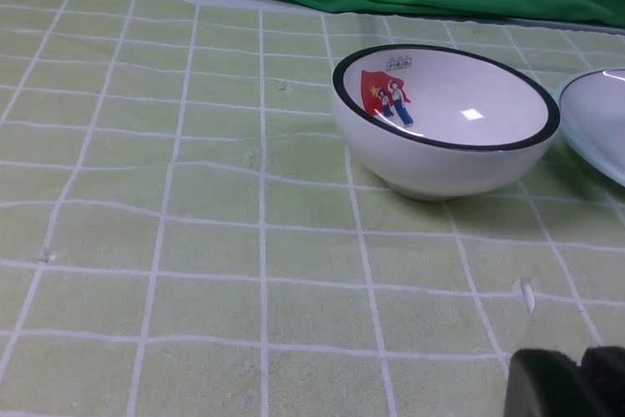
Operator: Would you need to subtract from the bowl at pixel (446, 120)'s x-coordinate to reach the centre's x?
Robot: yes
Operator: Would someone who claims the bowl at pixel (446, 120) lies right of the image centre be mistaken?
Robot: no
